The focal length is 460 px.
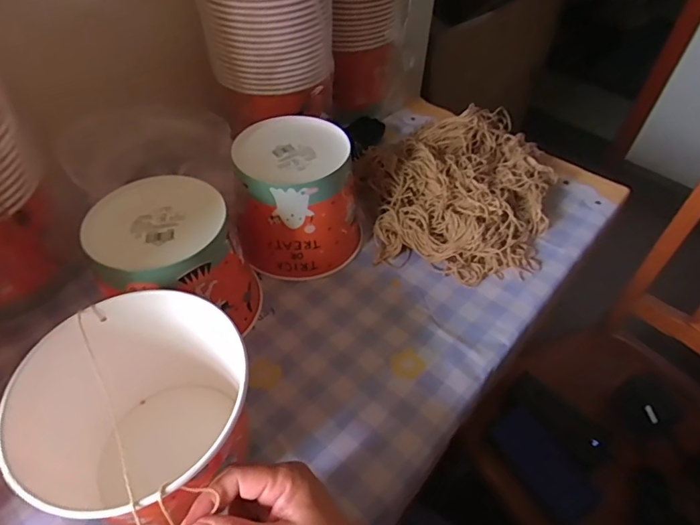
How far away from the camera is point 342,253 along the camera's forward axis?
567mm

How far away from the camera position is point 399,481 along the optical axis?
412 millimetres

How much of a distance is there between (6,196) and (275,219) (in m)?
0.251

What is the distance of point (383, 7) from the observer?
2.156 ft

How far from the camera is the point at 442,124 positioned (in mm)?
692

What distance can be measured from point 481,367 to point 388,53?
1.683ft

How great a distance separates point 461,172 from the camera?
0.625m

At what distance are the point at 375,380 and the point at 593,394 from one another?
25.98 inches

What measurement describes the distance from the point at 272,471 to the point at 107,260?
0.235m

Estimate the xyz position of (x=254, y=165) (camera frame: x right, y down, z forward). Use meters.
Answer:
(-0.103, -0.105, 0.501)

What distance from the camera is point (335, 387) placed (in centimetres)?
46.9

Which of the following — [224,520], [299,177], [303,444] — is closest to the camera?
[224,520]

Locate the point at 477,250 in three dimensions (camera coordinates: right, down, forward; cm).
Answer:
(15.8, -1.5, 57.3)

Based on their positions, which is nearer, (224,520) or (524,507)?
(224,520)

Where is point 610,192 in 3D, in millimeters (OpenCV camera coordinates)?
(399, -107, 711)

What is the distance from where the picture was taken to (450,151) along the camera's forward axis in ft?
2.178

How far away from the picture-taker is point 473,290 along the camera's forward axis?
1.833ft

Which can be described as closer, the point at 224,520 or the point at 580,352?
the point at 224,520

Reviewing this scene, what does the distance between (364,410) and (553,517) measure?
0.404 metres

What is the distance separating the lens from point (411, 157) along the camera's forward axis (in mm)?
633

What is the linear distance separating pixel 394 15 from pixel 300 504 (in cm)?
66.8

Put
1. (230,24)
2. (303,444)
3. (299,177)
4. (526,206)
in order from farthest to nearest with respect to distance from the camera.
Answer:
(526,206), (230,24), (299,177), (303,444)

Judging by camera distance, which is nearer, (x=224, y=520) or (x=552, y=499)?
(x=224, y=520)
